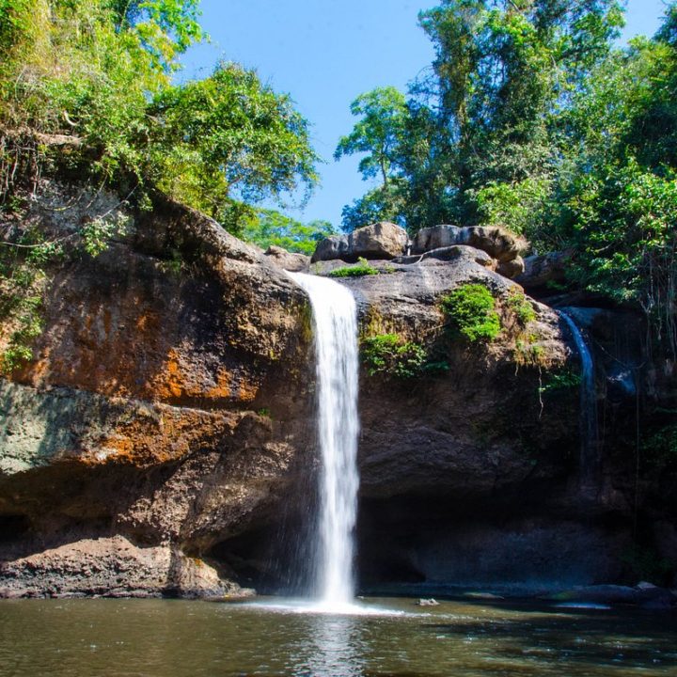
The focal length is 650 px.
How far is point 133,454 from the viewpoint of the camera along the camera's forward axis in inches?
412

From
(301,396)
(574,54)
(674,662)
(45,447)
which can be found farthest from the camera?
(574,54)

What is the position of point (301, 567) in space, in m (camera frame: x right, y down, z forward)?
(-0.70, 4.29, 12.20)

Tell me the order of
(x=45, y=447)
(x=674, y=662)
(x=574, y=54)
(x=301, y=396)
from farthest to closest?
(x=574, y=54)
(x=301, y=396)
(x=45, y=447)
(x=674, y=662)

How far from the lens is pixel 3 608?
323 inches

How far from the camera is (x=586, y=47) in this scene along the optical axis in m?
26.9

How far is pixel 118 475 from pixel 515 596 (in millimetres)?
7856

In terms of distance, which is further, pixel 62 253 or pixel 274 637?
pixel 62 253

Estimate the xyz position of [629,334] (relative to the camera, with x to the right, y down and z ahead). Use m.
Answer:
(6.51, -0.09, 14.57)

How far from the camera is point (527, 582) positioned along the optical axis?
13.6 meters

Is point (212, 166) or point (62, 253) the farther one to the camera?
point (212, 166)

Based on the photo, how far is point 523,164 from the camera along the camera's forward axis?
912 inches

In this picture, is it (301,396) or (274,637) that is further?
(301,396)

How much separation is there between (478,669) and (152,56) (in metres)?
17.6

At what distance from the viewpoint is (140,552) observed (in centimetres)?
1075

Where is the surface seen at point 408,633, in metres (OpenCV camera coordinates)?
(0.74, 3.12, 6.89)

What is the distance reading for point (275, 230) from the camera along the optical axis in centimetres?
3488

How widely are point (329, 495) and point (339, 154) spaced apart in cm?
2263

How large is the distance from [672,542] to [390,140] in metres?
21.8

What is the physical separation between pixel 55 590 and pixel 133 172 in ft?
22.3

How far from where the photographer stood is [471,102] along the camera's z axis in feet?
85.0

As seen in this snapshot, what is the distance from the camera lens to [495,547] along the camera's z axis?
1415cm

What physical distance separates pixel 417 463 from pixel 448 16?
20459mm
